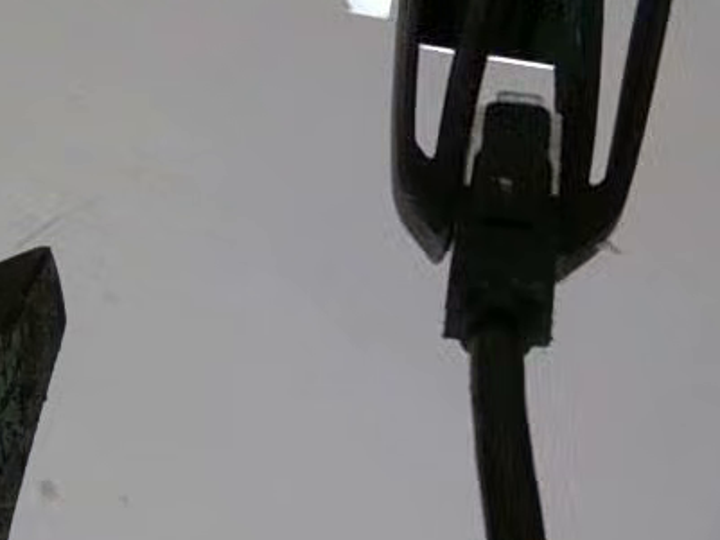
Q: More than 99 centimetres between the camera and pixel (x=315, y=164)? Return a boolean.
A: False
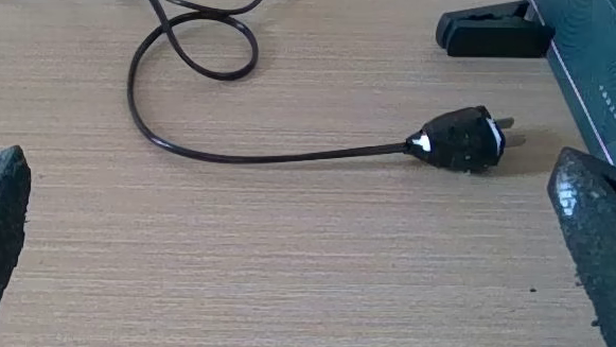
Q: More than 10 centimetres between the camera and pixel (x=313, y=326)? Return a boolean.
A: True
